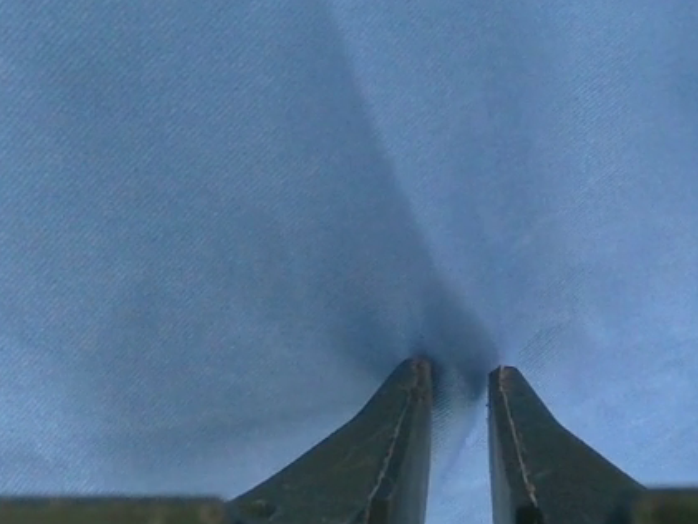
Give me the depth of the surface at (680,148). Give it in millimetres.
approx. 136 millimetres
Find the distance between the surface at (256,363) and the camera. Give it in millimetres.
approx. 141 millimetres
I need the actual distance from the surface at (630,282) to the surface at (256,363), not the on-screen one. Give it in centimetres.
approx. 7.9 centimetres
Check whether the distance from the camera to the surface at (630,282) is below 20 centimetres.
yes
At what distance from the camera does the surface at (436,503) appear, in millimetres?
approx. 162 millimetres
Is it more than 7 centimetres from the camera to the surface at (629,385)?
yes
